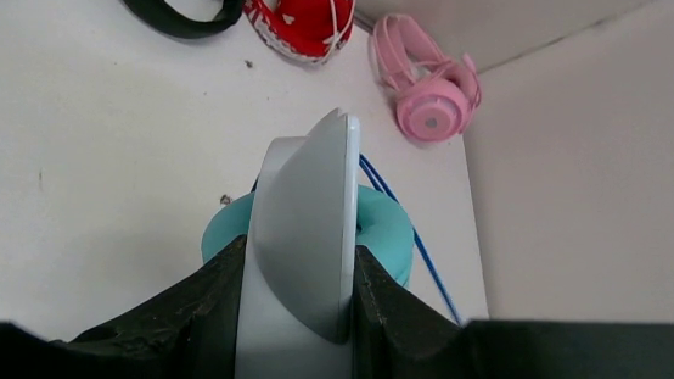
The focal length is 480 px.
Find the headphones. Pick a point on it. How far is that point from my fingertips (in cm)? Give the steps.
Where the fingertips would meet: pixel (300, 251), depth: about 14.9 cm
Headphones: pixel (437, 102), depth: about 69.1 cm
Forward = object depth - fingertip depth = 69.1 - 14.9 = 54.2 cm
Right of the fingertips: about 17.6 cm
Down from the fingertips: about -15.4 cm
Straight-line distance = sqrt(forward^2 + right^2 + down^2) = sqrt(54.2^2 + 17.6^2 + (-15.4)^2) = 59.0 cm
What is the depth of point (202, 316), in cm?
8.9
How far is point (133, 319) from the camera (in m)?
0.086
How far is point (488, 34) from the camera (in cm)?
82.8
